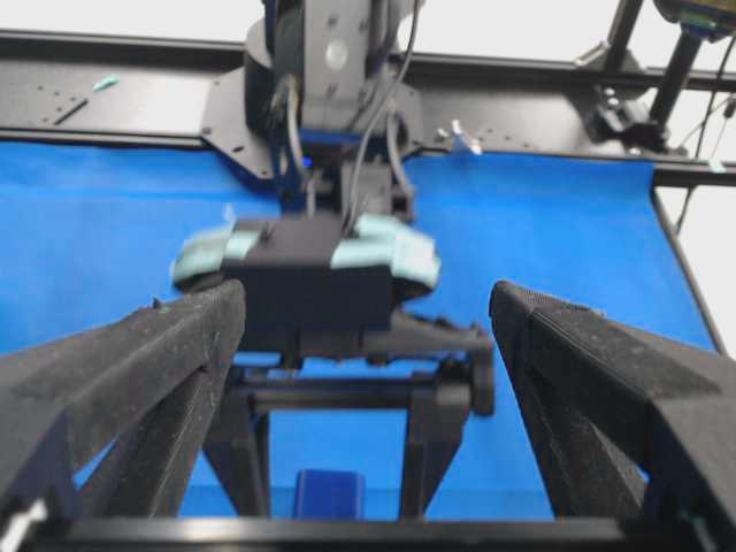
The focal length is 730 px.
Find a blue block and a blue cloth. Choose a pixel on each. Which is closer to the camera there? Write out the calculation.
Blue block: pixel (328, 495), depth ≈ 40.7 cm
Blue cloth: pixel (96, 221), depth ≈ 59.5 cm
Comparison: 40.7 < 59.5
Answer: blue block
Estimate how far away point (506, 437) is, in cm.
49.2
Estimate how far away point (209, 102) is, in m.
0.67
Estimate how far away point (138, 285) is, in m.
0.56
